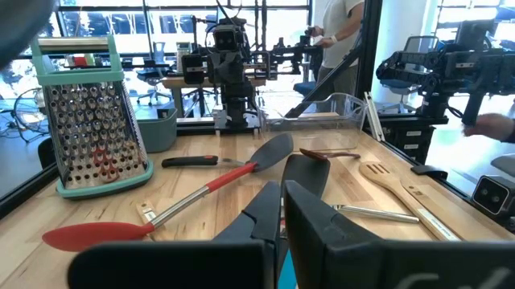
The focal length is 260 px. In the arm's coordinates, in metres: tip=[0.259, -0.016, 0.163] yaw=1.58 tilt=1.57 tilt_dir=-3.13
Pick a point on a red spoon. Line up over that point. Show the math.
Red spoon: pixel (72, 238)
Spot straight below the gripper: below the picture
Gap right in the picture ≈ -0.221 m
Gap up in the picture ≈ 0.138 m
Picture right, in the arm's axes = (cos(yaw), sin(yaw)) = (cos(1.58), sin(1.58)) = (-0.009, 1.000)
Picture up, in the arm's axes = (-sin(yaw), cos(yaw)) = (-1.000, -0.009)
Move = gap right × picture right + gap up × picture up = -0.221 × (-0.009, 1.000) + 0.138 × (-1.000, -0.009) = (-0.136, -0.222) m
New position = tip + move = (0.259, -0.016) + (-0.136, -0.222) = (0.123, -0.238) m
Distance to move = √((-0.136)² + (-0.222)²) = 0.260 m
Lined up before the move (within 0.02 m)? 0.260 ≥ 0.02, so no
